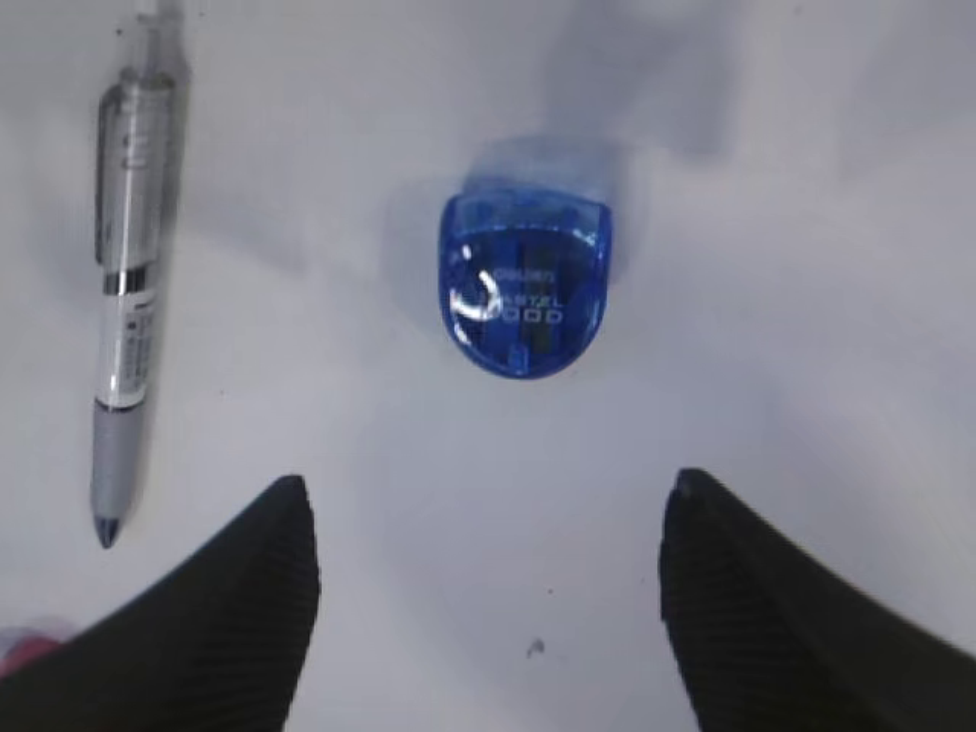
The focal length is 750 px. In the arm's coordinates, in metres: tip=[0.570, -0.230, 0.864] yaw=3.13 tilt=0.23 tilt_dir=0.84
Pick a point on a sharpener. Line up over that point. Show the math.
Sharpener: at (526, 302)
Going straight down, the gripper lands at: (512, 333)
Offset right in the picture ≈ 0.002 m
Offset up in the picture ≈ 0.007 m
Picture right, in the arm's axes = (cos(yaw), sin(yaw)) = (cos(3.13), sin(3.13)) = (-1.000, 0.012)
Picture up, in the arm's axes = (-sin(yaw), cos(yaw)) = (-0.012, -1.000)
Move = offset right × picture right + offset up × picture up = 0.002 × (-1.000, 0.012) + 0.007 × (-0.012, -1.000) = (-0.002, -0.007) m
Target = tip + move = (0.570, -0.230) + (-0.002, -0.007) = (0.568, -0.237) m
Length of the move = √((-0.002)² + (-0.007)²) = 0.007 m
Lined up before moving (within 0.02 m)? 0.007 < 0.02, so yes
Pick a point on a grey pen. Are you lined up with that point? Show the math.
Grey pen: at (130, 290)
Going straight down, the gripper lands at: (512, 333)
Offset right in the picture ≈ -0.092 m
Offset up in the picture ≈ -0.003 m
Picture right, in the arm's axes = (cos(yaw), sin(yaw)) = (cos(3.13), sin(3.13)) = (-1.000, 0.012)
Picture up, in the arm's axes = (-sin(yaw), cos(yaw)) = (-0.012, -1.000)
Move = offset right × picture right + offset up × picture up = -0.092 × (-1.000, 0.012) + (-0.003) × (-0.012, -1.000) = (0.092, 0.002) m
Target = tip + move = (0.570, -0.230) + (0.092, 0.002) = (0.662, -0.228) m
Length of the move = √(0.092² + 0.002²) = 0.092 m
Lined up (within 0.02 m)? 0.092 ≥ 0.02, so no
